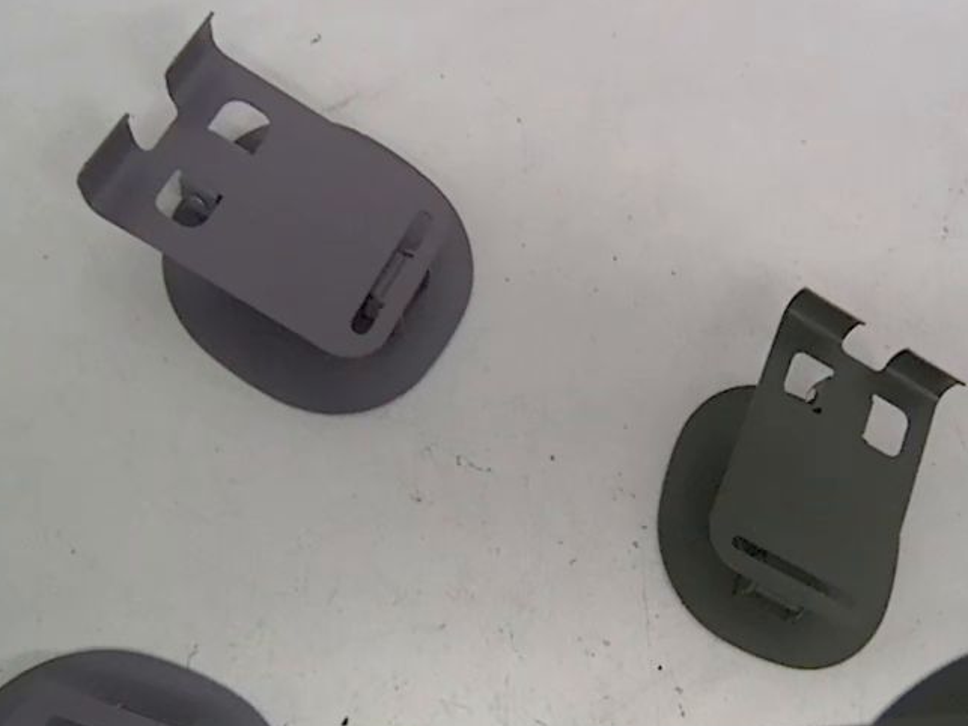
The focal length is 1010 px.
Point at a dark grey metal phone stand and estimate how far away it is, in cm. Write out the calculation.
Position in the image: (319, 261)
Opposite edges: (197, 344), (360, 133)
Apparent size = sqrt((360 - 197)^2 + (344 - 133)^2) = 267 px
Actual size: about 7.1 cm
Depth = focal length * actual size / apparent size = 1010 * 7.1 / 267 = 26.9 cm
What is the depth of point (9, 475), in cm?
25.2
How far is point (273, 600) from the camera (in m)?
0.264
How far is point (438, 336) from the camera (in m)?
0.296
